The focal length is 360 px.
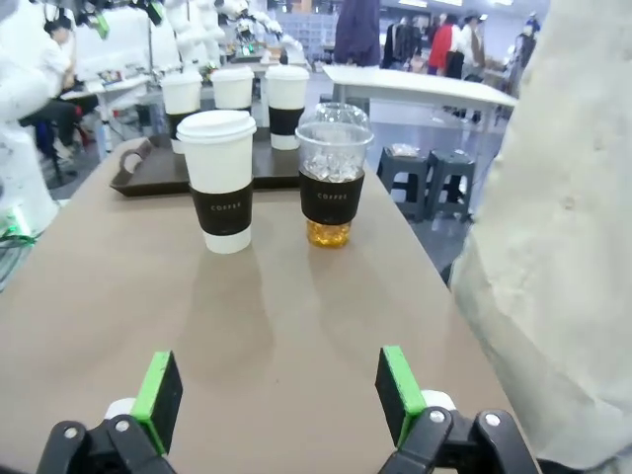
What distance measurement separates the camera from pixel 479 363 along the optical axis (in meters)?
0.314

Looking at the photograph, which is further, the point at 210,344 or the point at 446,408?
the point at 210,344

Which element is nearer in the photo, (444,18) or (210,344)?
(210,344)

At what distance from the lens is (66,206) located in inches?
21.30

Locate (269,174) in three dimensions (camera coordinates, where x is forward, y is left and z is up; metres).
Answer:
(0.641, 0.086, 0.130)

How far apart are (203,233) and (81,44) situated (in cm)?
223.4

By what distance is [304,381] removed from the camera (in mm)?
298

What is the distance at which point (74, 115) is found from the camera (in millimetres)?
2245

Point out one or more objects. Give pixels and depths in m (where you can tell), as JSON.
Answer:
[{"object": "clear cup", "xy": [335, 172]}, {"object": "white cup", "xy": [222, 179], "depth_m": 0.382}]

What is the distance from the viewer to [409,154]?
82.10 inches

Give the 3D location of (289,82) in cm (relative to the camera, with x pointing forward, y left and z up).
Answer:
(64.4, 5.2, 31.5)

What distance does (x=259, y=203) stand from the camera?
1.825 feet

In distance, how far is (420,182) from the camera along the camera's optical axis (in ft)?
7.045

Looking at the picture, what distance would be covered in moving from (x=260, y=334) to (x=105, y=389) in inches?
6.37

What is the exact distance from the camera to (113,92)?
2049 millimetres

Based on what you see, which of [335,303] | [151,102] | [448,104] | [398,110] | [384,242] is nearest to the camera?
[335,303]

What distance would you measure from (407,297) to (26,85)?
0.887 m

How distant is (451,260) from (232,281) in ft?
5.638
